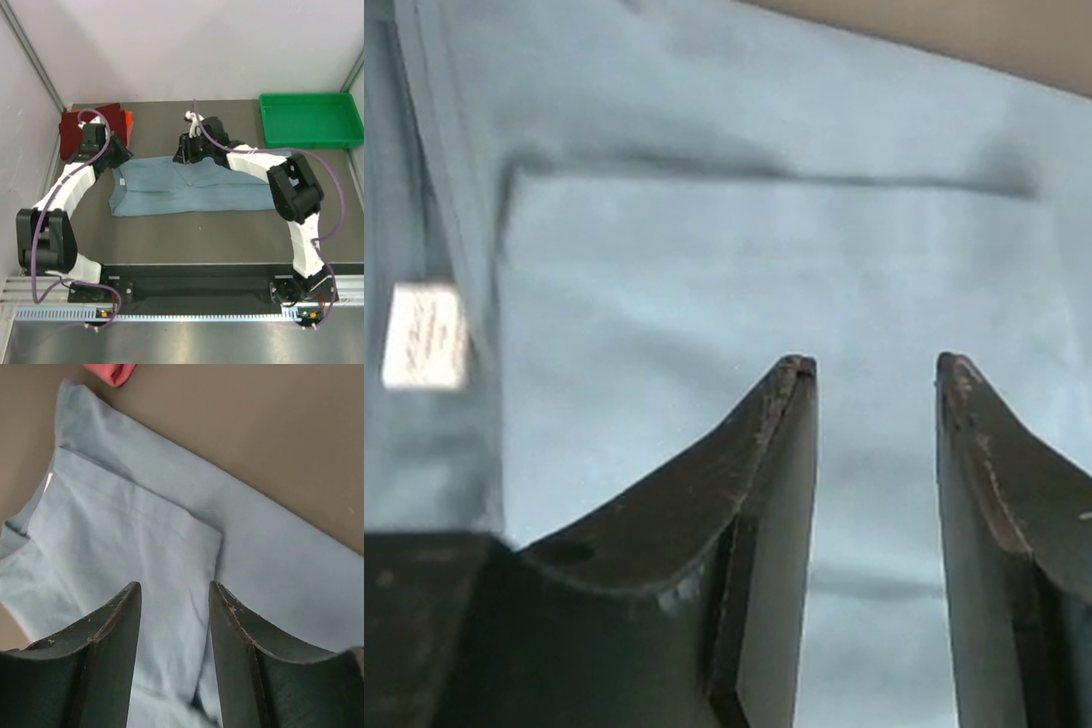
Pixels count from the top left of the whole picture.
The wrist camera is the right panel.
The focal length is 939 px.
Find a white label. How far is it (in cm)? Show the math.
Pixel: (426, 338)
Edges: (424, 388), (428, 283)
Size in pixels = sqrt((428 - 424)^2 + (388 - 283)^2) = 105 px
Physical size: about 2.6 cm
Distance = focal length * physical size / size in pixels = 939 * 2.6 / 105 = 23.3 cm
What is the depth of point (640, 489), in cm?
9.2
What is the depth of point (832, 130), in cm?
27.2
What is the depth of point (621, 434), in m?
0.25
